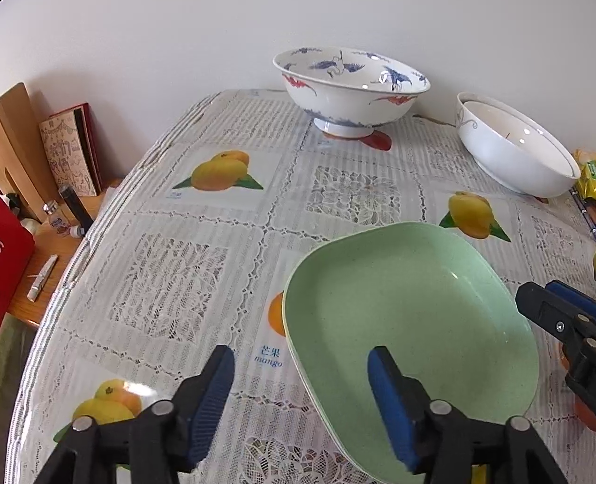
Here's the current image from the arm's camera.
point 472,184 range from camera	28.1 centimeters
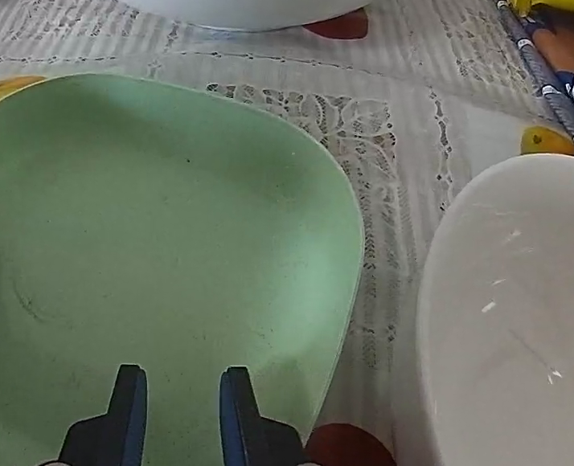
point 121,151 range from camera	16.8 centimeters
